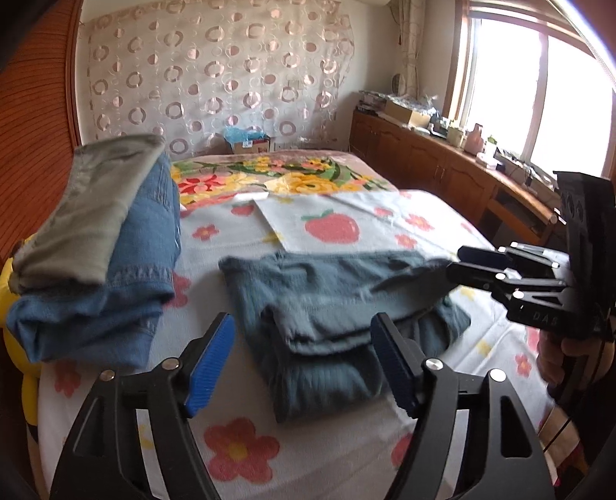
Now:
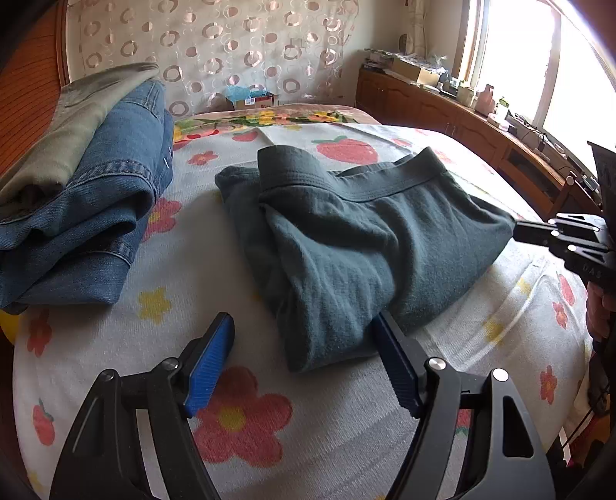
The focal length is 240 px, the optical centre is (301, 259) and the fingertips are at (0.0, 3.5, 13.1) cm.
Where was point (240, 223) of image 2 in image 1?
[240, 309]
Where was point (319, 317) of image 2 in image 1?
[296, 391]
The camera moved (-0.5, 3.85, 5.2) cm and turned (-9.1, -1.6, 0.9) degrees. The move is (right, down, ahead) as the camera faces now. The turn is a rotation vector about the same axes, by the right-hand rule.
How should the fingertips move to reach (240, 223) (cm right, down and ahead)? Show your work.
Same point in image 1: (240, 309)
Lens distortion: too large to triangulate
Depth by eye ≈ 16.0 cm
Right of the camera ≈ -4.2 cm
Down from the camera ≈ -2.5 cm
From the fingertips = (right, down, depth) − fingertips = (-4.2, -2.5, 16.0) − (0.0, 3.5, 13.1) = (-4.2, -6.0, 2.9) cm
Between the fingers? no
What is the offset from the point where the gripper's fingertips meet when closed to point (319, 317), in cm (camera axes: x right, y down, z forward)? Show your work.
Same point in image 1: (296, 391)
Lens distortion: too large to triangulate
Depth by eye ≈ 10.6 cm
Right of the camera = (x − centre x) × depth / focal length = (319 − 301) × 10.6 / 240 = 0.8 cm
Down from the camera = (y − centre y) × depth / focal length = (317 − 259) × 10.6 / 240 = 2.6 cm
From the fingertips = (right, down, depth) − fingertips = (0.8, 2.6, 10.6) − (0.0, 3.5, 13.1) = (0.8, -0.9, -2.5) cm
Between the fingers? maybe
